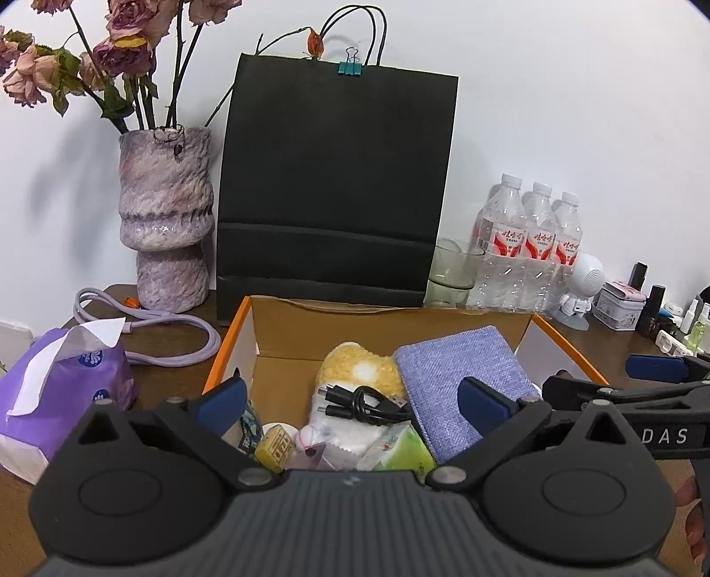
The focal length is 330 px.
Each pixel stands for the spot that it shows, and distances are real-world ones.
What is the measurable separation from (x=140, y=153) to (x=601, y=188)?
2.415 feet

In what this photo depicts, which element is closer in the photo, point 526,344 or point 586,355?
point 526,344

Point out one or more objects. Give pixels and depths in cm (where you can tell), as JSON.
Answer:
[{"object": "teal clip", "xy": [350, 68], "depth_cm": 30.8}, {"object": "mottled purple-pink vase", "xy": [166, 213], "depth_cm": 33.1}, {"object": "green packet", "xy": [399, 453], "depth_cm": 18.3}, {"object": "black cable", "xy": [364, 402]}, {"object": "plain black paper bag", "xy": [333, 187], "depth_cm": 35.0}]

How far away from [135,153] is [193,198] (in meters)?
0.095

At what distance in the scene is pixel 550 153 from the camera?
0.446 metres

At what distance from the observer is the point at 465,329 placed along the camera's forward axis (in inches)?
13.79

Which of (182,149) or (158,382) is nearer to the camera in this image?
(158,382)

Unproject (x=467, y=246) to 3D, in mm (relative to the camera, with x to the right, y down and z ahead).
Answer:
(185, -85, 508)

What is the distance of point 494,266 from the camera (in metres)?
0.469

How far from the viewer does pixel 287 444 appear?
19.7cm

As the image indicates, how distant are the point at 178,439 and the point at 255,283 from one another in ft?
1.056

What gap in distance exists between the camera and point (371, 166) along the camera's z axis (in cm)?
34.3

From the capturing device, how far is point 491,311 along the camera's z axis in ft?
1.140

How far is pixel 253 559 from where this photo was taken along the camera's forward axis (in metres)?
0.036

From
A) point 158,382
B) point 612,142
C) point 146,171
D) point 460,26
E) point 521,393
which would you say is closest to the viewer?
point 521,393

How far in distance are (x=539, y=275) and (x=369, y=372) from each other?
38.5cm

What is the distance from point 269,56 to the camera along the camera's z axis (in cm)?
28.7

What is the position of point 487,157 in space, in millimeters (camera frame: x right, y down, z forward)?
(208, -218, 448)
